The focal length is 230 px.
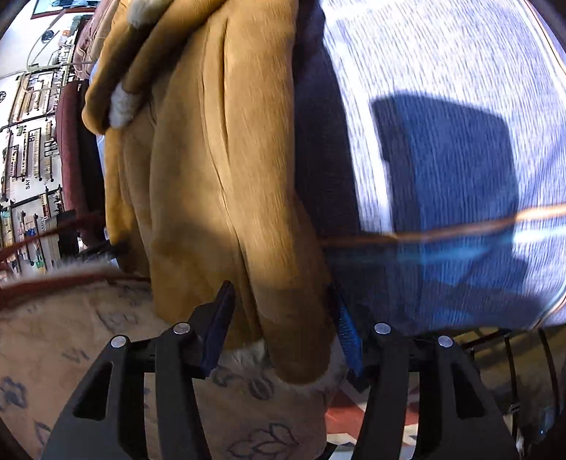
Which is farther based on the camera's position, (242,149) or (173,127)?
(173,127)

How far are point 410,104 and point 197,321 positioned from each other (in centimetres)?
15.1

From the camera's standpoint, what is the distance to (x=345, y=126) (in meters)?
0.122

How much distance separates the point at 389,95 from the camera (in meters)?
0.100

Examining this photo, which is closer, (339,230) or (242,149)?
(242,149)

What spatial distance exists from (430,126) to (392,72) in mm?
37

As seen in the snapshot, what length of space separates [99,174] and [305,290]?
0.615 meters

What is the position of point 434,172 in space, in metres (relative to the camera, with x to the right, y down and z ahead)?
(0.086, -0.032, 0.104)

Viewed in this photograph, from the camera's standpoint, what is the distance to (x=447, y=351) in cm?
5.5

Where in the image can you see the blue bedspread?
(463, 100)

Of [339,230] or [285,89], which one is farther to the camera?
[339,230]

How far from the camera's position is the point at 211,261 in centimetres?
14.3

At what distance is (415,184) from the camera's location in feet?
0.371

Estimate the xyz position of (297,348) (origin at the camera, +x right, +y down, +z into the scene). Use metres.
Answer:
(0.008, 0.067, 0.115)

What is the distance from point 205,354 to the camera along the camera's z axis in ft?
0.218

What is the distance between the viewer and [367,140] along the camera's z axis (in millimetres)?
119

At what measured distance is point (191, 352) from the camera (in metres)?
0.066

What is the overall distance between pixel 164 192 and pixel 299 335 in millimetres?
136
